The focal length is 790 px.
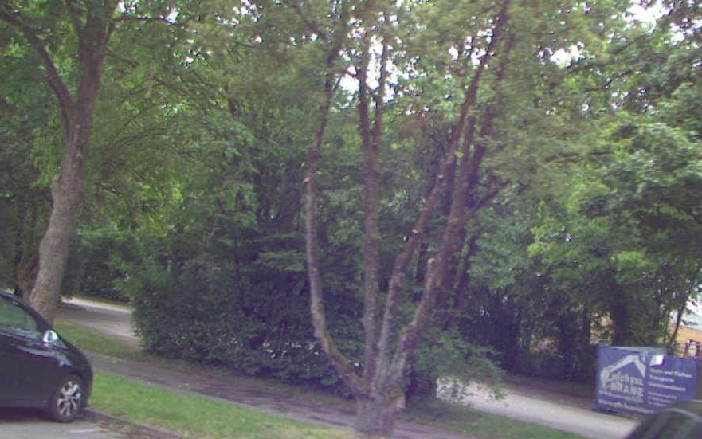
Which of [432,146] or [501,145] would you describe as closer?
[501,145]

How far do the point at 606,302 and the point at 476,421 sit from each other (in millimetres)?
10758

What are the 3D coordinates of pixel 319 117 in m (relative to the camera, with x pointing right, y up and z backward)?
(-0.36, 1.11, -9.27)

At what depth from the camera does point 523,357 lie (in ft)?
110

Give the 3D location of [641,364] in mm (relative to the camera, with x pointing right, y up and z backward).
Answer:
(8338, -3976, -21840)

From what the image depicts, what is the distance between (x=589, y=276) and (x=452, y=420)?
12.0 meters

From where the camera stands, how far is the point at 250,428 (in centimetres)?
1019

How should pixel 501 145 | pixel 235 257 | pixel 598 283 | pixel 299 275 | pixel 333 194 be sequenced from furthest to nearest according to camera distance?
pixel 598 283
pixel 235 257
pixel 299 275
pixel 333 194
pixel 501 145

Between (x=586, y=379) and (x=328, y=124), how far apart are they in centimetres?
2510

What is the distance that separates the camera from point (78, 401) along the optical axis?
9942mm

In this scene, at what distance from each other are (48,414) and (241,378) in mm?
8170

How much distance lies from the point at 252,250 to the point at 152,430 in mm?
8136

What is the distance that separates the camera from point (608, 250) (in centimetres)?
2483

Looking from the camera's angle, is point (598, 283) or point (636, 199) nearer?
point (636, 199)

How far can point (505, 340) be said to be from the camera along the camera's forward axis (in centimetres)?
3422

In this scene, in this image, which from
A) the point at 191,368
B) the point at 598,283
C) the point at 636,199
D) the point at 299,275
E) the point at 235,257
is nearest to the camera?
the point at 636,199

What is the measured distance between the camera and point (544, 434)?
14162 mm

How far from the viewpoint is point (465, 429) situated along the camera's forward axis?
14.1 metres

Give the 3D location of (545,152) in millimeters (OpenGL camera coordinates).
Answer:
(2367, 778, -9566)

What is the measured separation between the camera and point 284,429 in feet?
34.4

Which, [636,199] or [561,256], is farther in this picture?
[561,256]

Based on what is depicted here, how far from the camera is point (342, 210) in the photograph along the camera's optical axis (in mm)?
15182

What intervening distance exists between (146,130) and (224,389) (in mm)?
8879
